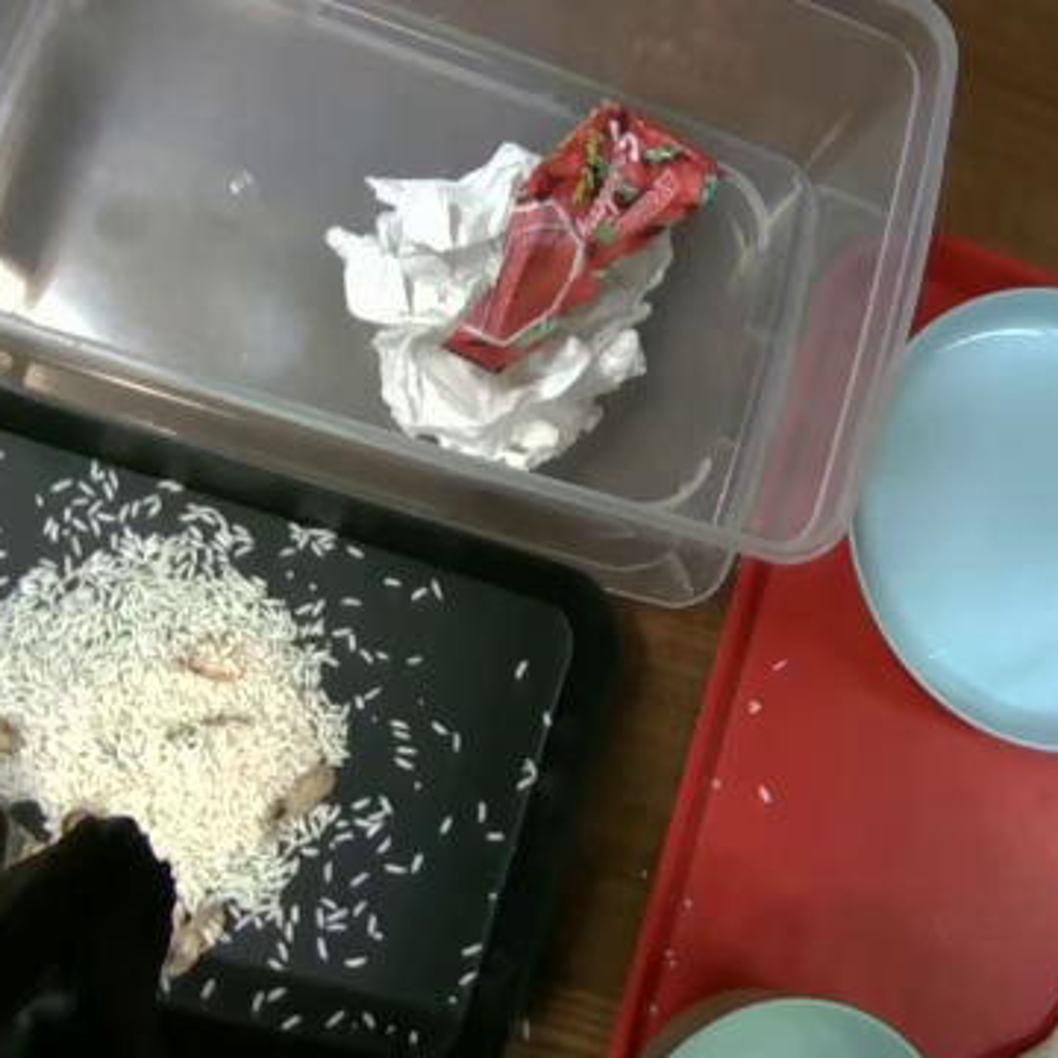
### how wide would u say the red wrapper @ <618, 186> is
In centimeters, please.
4 cm.

